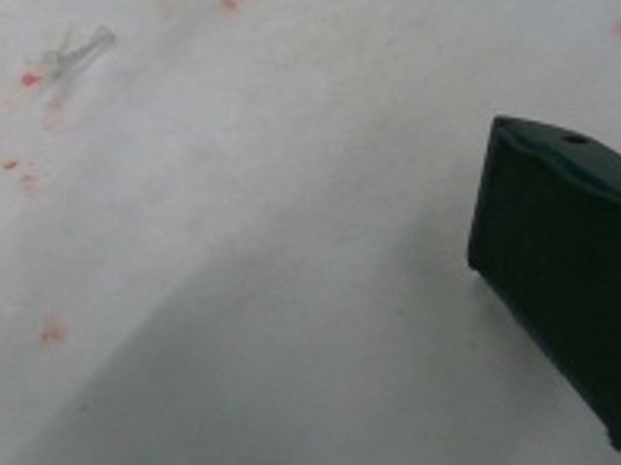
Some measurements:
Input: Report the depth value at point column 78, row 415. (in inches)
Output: It's roughly 4.3 in from the lens.
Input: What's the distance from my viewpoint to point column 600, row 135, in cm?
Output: The camera is 11.6 cm from point column 600, row 135.
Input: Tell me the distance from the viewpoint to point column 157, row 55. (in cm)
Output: It's about 13.5 cm away.
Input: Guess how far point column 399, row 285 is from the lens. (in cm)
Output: Somewhere near 11.0 cm.
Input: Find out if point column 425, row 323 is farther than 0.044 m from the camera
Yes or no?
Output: Yes
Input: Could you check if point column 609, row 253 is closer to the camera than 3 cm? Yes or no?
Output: No
